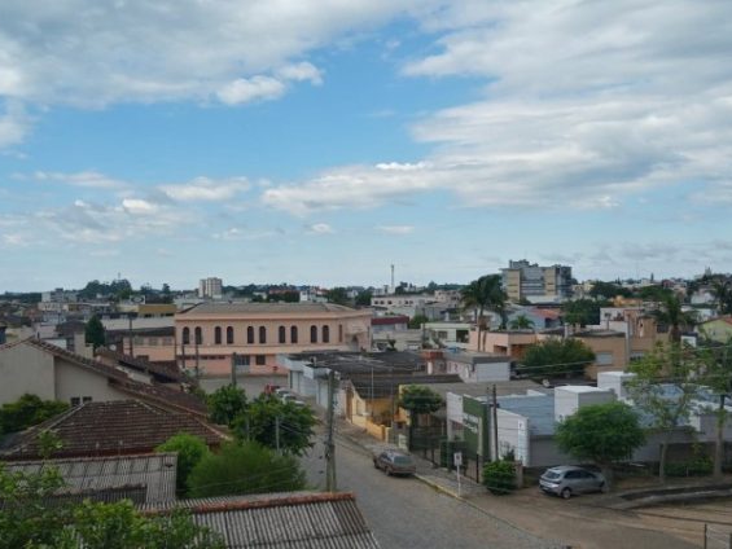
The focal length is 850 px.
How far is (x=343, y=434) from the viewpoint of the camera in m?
39.0

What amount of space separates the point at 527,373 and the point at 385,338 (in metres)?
31.3

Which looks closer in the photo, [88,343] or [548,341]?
[548,341]

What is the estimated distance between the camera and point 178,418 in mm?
25412

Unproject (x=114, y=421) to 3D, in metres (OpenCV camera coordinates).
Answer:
(-7.36, 4.31, 24.71)

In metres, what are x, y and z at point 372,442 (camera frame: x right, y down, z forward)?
(0.28, 7.29, 36.85)

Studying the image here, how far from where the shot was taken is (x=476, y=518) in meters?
23.6

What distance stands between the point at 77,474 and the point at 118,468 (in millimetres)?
930

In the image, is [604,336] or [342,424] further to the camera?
[604,336]

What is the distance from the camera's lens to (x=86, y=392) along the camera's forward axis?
98.2ft

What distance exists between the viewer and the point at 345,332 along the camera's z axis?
7036cm

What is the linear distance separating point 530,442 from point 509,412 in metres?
1.43

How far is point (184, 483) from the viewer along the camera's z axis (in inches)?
810

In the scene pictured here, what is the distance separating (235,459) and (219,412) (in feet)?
35.3

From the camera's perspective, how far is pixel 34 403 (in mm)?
27703

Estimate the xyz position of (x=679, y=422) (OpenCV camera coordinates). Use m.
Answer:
(10.39, 4.92, 28.30)

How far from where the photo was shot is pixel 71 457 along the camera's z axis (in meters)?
22.2

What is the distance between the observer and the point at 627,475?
1096 inches

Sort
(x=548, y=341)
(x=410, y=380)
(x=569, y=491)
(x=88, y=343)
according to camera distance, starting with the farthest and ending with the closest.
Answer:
1. (x=88, y=343)
2. (x=548, y=341)
3. (x=410, y=380)
4. (x=569, y=491)

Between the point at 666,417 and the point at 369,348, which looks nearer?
the point at 666,417

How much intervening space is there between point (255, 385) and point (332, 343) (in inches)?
453

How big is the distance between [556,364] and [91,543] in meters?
41.0

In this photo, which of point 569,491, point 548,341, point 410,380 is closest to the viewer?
point 569,491
